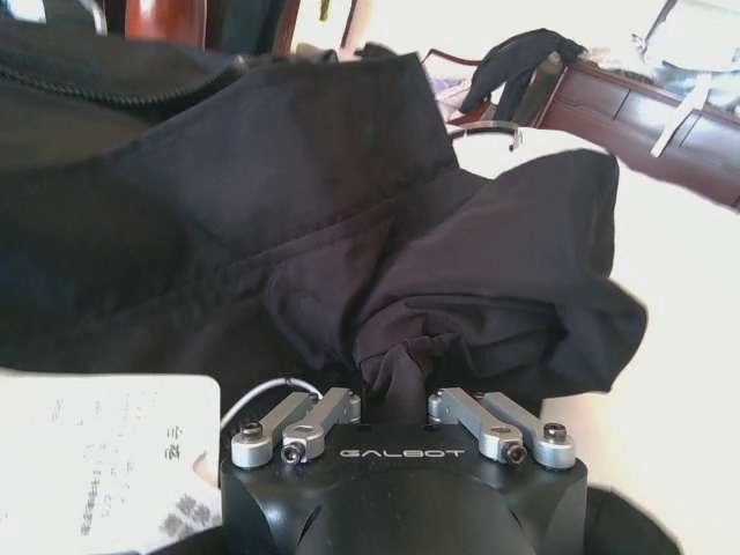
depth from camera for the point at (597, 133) about 256.5 cm
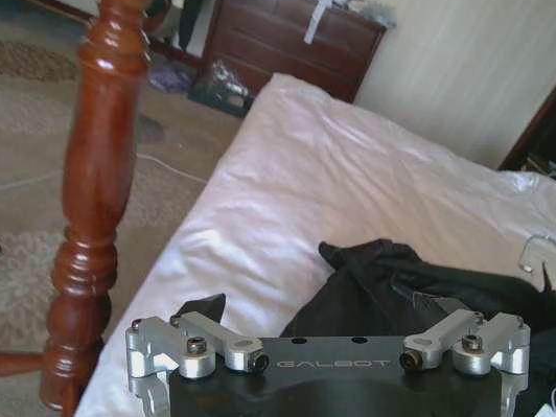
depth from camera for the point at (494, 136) about 361.3 cm
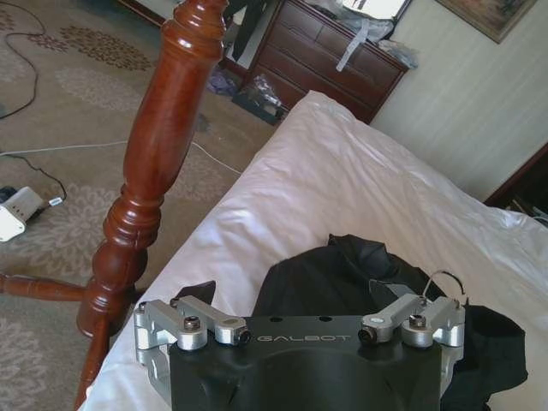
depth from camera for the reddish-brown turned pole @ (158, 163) about 56.5 cm
